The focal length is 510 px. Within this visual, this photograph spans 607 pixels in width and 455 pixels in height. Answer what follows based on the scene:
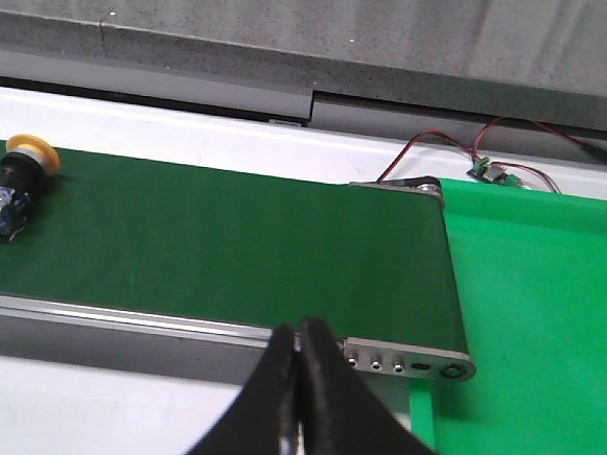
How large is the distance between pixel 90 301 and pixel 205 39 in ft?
1.031

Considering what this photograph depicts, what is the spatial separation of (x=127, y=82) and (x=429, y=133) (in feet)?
1.100

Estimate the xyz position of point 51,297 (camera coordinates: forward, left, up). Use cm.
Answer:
(31.0, 15.1, -4.2)

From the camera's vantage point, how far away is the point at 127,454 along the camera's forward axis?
31.3cm

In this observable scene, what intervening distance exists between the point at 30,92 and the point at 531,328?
0.559 m

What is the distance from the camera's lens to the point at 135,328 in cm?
31.0

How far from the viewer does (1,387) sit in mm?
332

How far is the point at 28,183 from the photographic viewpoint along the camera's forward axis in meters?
0.358

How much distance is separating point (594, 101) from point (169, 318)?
1.527 feet

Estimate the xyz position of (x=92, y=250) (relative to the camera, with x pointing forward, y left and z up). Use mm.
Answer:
(338, 139, -15)

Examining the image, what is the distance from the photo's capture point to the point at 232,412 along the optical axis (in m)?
0.077

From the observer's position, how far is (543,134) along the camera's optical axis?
1.872 ft

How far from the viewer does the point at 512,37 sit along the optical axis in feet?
1.992

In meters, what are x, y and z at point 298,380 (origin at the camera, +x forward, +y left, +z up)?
(0.089, 0.001, -0.026)

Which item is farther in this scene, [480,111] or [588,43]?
[588,43]

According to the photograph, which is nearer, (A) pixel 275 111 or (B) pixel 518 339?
(B) pixel 518 339

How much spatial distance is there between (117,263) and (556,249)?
1.249 ft

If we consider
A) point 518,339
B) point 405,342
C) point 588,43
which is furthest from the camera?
point 588,43

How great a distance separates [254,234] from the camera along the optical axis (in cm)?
36.5

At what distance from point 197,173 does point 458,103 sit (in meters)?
0.291

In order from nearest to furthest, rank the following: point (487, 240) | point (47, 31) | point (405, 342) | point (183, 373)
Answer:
point (405, 342)
point (183, 373)
point (487, 240)
point (47, 31)

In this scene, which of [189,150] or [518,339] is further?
[189,150]

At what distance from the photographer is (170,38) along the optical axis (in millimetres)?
516
